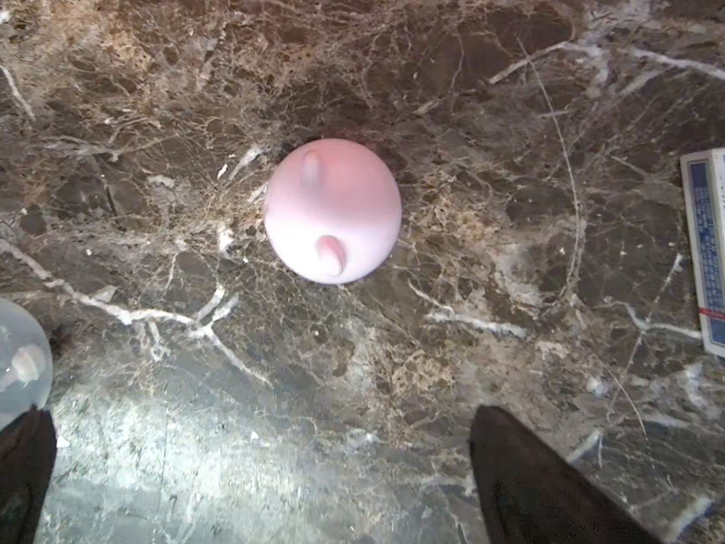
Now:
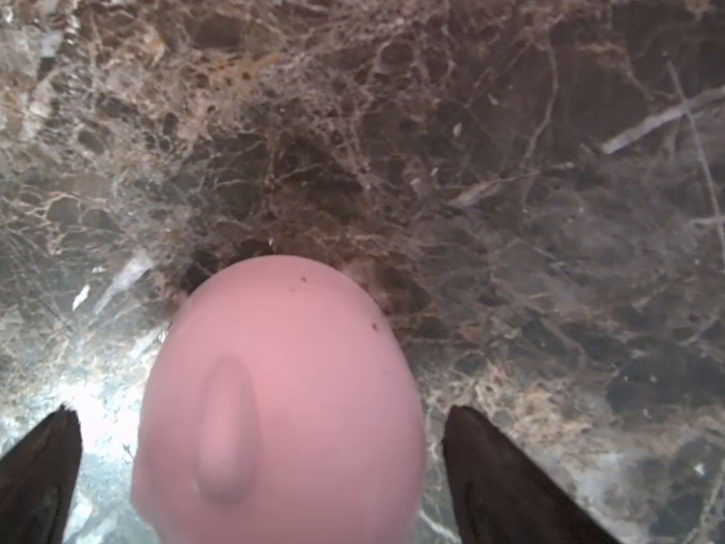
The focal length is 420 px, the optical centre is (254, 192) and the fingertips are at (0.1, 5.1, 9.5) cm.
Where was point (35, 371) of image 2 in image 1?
[196, 212]
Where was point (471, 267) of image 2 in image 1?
[427, 145]
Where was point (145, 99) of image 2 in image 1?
[258, 68]
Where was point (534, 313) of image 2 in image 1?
[462, 167]
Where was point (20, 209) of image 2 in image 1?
[192, 126]
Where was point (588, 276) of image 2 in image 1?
[489, 146]
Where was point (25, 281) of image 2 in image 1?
[193, 163]
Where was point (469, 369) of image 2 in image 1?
[430, 199]
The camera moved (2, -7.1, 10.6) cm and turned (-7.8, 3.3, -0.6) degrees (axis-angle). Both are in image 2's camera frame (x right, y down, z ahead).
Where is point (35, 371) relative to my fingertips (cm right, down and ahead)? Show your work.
Same point in image 1: (196, 212)
Lens distortion: small
Corrected for the turn = (196, 212) rotated by (7.8, -3.3, 0.6) degrees = (171, 154)
Disparity in y = 154 - 371 = -217 px
Pixels from centre = 154 - 192 = -38 px
Depth = (focal length * move down - pixels from centre * move ahead) / disparity = (420 * (-7.1) - (-38) * 10.6) / (-217) = (-2982 - (-402.8)) / (-217) = -2579.2 / (-217) = 11.9 cm
Right of the camera: about -6.2 cm
Down from the camera: about 4.7 cm
Offset = (right, down, depth) - fingertips = (-6.2, 4.7, 11.9) - (0.1, 5.1, 9.5) = (-6.3, -0.4, 2.4) cm
Between the fingers? no
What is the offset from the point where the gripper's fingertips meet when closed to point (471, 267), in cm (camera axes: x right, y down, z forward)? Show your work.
Same point in image 1: (427, 145)
Lens distortion: small
Corrected for the turn = (427, 145) rotated by (7.8, -3.3, 0.6) degrees = (404, 89)
Disparity in y = 89 - 267 = -178 px
Pixels from centre = 89 - 192 = -103 px
Depth = (focal length * move down - pixels from centre * move ahead) / disparity = (420 * (-7.1) - (-103) * 10.6) / (-178) = (-2982 - (-1091.8)) / (-178) = -1890.2 / (-178) = 10.6 cm
Right of the camera = (x - centre x) * depth / focal length = (471 - 254) * 10.6 / 420 = 5.5 cm
Down from the camera = (y - centre y) * depth / focal length = (267 - 192) * 10.6 / 420 = 1.9 cm
Offset = (right, down, depth) - fingertips = (5.5, 1.9, 10.6) - (0.1, 5.1, 9.5) = (5.4, -3.2, 1.1) cm
Between the fingers? no
